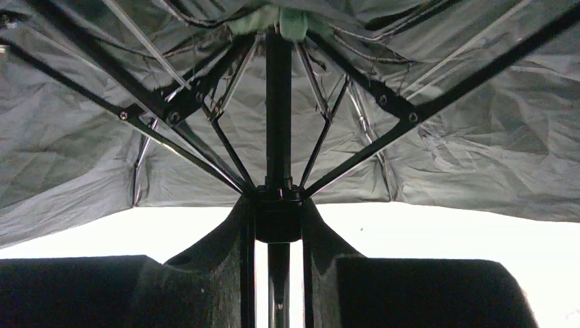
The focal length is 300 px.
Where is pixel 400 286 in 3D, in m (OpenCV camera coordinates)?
(0.012, 0.013, 0.032)

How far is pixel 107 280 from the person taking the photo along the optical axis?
0.107ft

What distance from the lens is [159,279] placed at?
3.4 centimetres

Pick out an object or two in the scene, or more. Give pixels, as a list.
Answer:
- shaft (278, 102)
- black sliding hub (278, 223)

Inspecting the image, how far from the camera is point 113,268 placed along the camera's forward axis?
3.3 cm

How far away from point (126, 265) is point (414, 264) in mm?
33

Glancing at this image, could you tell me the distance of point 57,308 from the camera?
3.1cm

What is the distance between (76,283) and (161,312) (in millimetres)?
11

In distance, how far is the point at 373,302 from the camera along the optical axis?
31mm

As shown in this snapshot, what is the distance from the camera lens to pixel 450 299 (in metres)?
0.031

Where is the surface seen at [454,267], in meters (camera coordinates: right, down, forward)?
(0.019, 0.012, 0.033)

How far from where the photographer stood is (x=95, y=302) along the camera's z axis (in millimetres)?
31

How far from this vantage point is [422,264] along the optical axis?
0.034 m

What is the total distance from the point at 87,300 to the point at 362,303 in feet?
0.095
